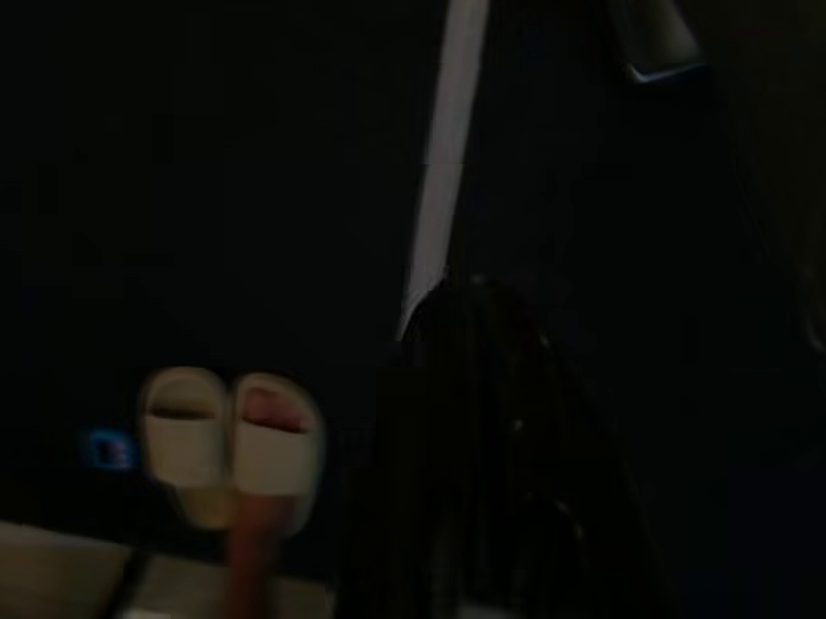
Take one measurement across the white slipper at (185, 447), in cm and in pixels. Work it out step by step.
Physical span ~ 9.5 cm
Endpoints: (145, 449), (225, 446)
Apparent span = sqrt((225 - 145)**2 + (449 - 446)**2) = 80 px
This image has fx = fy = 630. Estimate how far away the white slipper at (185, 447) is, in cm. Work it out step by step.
Distance = focal length * physical span / apparent span = 630 * 9.5 / 80 = 74.8 cm
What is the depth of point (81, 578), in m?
0.822
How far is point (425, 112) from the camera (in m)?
0.566
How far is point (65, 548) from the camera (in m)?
0.805
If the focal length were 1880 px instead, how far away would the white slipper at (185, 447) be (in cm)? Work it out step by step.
Distance = focal length * physical span / apparent span = 1880 * 9.5 / 80 = 223.2 cm
